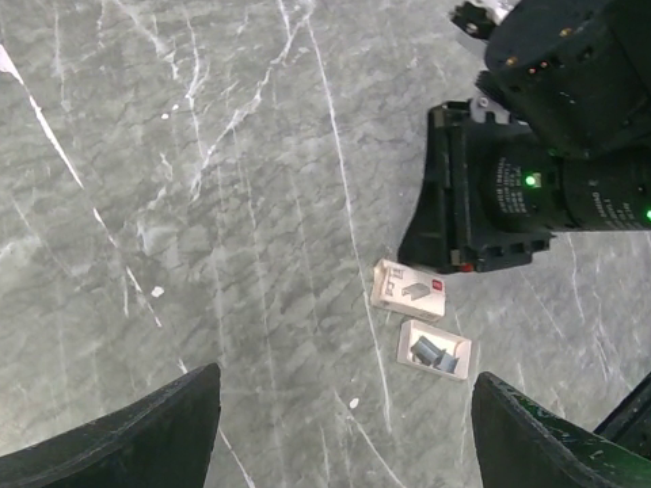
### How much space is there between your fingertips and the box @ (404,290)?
Measured from the fingertips, the box @ (404,290) is 24.3 centimeters away.

